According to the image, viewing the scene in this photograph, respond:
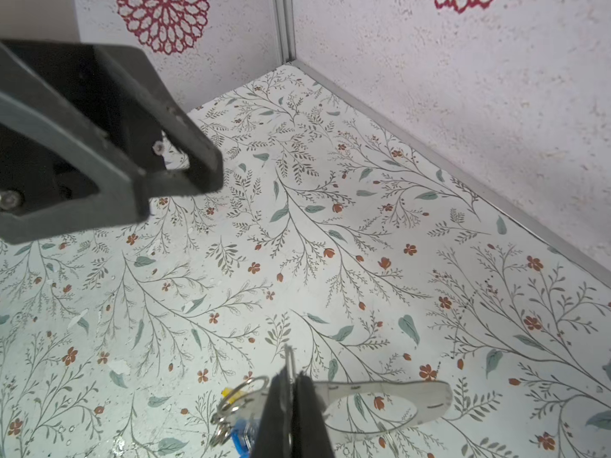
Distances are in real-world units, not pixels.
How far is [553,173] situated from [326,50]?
0.465 meters

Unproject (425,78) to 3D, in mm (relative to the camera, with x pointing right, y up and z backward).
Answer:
(190, 225, -462)

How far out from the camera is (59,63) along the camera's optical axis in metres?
0.113

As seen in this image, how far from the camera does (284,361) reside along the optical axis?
0.312m

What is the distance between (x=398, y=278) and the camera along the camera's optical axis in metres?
0.369

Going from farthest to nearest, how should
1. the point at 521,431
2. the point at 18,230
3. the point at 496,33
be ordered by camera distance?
the point at 496,33 → the point at 521,431 → the point at 18,230

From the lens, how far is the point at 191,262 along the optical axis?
0.403 m

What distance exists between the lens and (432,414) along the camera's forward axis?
0.289 metres

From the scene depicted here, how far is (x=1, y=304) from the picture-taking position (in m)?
0.388

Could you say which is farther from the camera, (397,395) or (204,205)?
(204,205)

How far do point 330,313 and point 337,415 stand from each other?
3.99 inches

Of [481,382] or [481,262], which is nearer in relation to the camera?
[481,382]

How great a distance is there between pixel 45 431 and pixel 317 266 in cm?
35.5

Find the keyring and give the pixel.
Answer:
[430, 401]

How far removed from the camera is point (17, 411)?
31.3cm

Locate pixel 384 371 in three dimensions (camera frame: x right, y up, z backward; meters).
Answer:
(0.086, -0.145, -0.312)

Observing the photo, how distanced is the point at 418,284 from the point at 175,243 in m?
0.346

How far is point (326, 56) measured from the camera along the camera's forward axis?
0.624 metres
